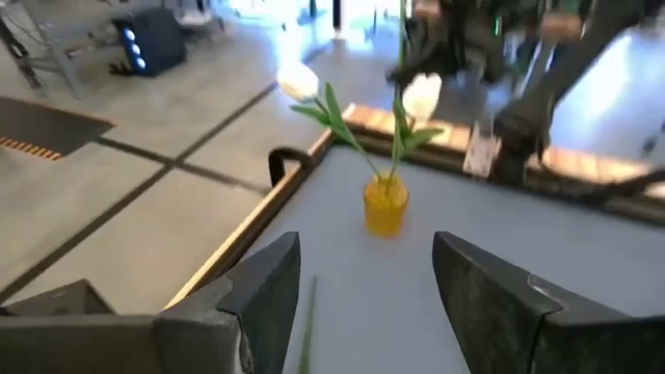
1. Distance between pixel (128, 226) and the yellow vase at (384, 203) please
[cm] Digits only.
167.6
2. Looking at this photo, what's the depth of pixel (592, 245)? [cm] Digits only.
54.4
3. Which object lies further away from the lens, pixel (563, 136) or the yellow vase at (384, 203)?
pixel (563, 136)
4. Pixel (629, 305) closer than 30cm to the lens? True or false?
false
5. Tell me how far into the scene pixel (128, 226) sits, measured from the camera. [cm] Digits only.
172.8
